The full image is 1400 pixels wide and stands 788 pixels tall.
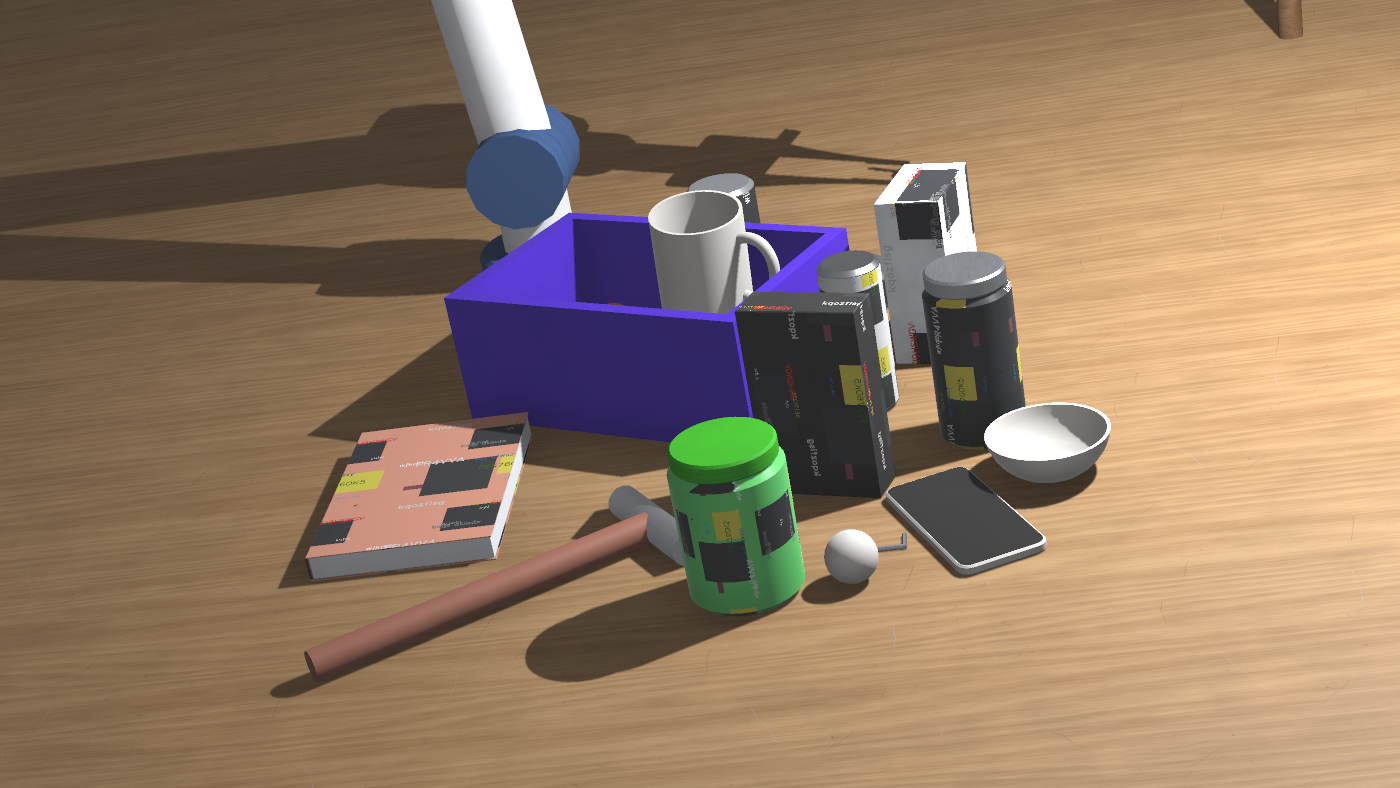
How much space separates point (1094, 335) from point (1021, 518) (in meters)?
0.34

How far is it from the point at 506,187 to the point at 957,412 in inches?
25.03

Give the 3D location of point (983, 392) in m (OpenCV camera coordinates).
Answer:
(0.225, -0.001, 1.739)

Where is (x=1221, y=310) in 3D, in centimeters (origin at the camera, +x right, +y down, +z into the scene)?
(45.9, -7.3, 192.9)

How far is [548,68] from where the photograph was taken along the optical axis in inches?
117.84

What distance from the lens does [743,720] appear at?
4.829 ft

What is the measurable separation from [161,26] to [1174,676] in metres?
2.61

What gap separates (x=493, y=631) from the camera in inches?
64.39

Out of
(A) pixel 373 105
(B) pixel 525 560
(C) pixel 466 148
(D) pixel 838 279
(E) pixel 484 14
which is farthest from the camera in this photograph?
(A) pixel 373 105

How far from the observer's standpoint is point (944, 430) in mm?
1776

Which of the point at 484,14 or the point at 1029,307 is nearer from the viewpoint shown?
the point at 1029,307

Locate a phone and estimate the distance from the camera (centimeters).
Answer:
(965, 520), 165.0 centimeters

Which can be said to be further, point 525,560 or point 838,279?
point 838,279

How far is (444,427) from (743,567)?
451mm

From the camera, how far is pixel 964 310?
1.71 meters

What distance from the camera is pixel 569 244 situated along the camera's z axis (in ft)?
6.79

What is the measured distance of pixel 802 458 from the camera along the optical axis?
5.687 ft

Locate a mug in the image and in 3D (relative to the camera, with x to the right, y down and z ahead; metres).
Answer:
(704, 252), at (0.004, -0.121, 1.873)

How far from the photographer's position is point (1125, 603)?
1524 mm
